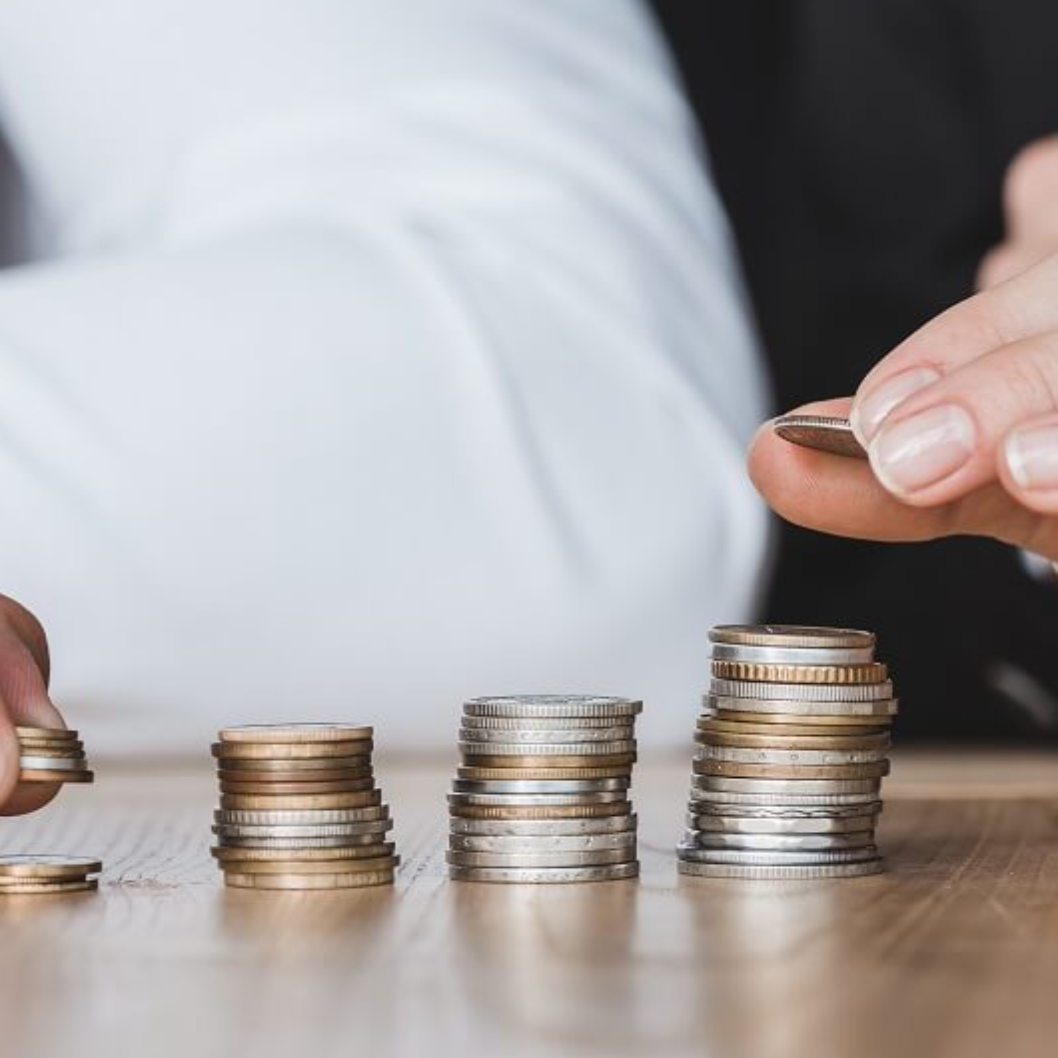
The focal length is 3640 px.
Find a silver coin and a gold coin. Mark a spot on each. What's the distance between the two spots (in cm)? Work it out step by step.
Silver coin: pixel (781, 871), depth ≈ 45.1 cm
Gold coin: pixel (793, 769), depth ≈ 45.7 cm
Offset across the image ≈ 1.2 cm
Depth offset = 45.7 - 45.1 = 0.6 cm
Total distance = √(offset across the image² + depth offset²) = √(1.2² + 0.6²) = 1.3 cm
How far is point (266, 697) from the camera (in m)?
0.635
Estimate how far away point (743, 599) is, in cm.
66.6
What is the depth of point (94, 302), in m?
0.639
